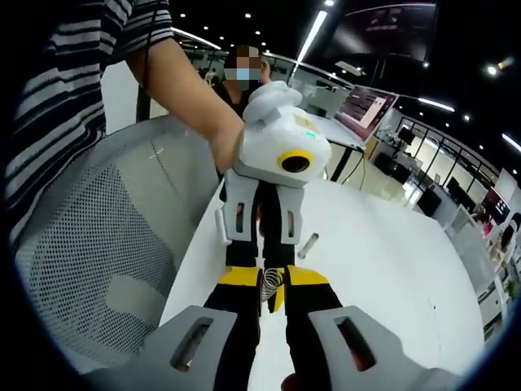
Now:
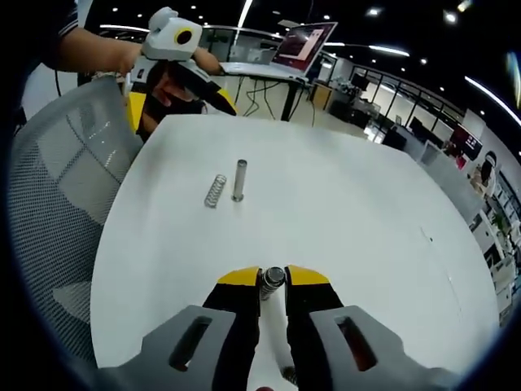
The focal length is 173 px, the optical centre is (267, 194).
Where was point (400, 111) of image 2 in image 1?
[440, 168]
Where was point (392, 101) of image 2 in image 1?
[434, 157]
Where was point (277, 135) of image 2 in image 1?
[332, 199]
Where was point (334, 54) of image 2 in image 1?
hidden
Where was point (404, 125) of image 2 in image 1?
[441, 184]
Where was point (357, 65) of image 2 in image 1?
[405, 116]
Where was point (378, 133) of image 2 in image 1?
[416, 189]
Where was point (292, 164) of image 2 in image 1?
[341, 232]
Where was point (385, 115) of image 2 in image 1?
[425, 171]
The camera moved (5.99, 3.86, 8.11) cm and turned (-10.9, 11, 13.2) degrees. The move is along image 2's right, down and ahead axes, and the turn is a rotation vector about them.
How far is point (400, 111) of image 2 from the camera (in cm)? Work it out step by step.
Match in image 1: (440, 168)
Lens distortion: too large to triangulate
Estimated depth: about 342.7 cm
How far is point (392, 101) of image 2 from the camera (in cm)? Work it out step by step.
Match in image 1: (434, 157)
Lens distortion: too large to triangulate
Estimated depth: about 354.7 cm
